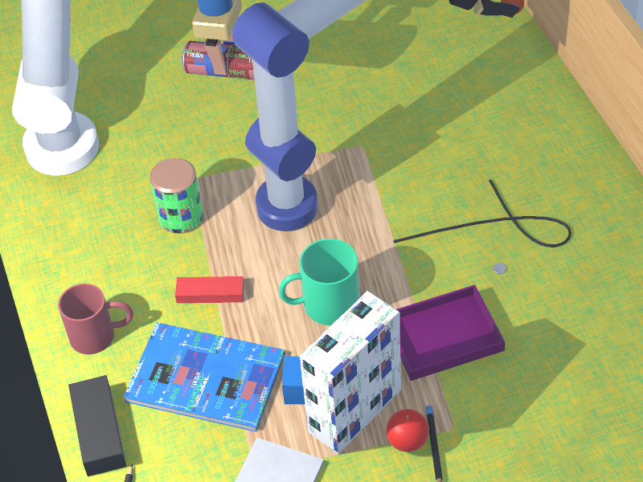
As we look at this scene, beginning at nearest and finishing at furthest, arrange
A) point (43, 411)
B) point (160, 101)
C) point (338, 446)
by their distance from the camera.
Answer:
point (338, 446) → point (160, 101) → point (43, 411)

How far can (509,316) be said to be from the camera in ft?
7.281

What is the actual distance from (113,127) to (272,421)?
2.214ft

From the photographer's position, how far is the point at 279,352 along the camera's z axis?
218.4 centimetres

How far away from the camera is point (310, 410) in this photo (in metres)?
2.048

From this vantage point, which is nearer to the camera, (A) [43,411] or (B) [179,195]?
(B) [179,195]

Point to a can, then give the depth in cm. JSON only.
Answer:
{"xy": [176, 195], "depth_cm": 227.9}

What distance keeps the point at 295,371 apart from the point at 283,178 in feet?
1.038

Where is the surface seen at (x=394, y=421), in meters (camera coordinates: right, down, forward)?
(0.104, 0.257, 2.051)

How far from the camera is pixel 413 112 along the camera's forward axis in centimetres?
250.0

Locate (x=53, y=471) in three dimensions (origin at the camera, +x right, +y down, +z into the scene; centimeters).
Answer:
(-52.2, 45.0, 280.4)

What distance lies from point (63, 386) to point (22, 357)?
82.9 centimetres

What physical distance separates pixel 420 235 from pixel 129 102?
1.966 ft

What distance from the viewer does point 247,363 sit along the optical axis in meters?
2.174

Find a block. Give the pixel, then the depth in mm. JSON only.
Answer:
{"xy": [96, 426], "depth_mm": 2087}

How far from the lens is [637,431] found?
2.079 metres

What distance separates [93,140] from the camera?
245.4cm

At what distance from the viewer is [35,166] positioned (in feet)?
8.032

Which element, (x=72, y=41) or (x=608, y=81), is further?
(x=72, y=41)
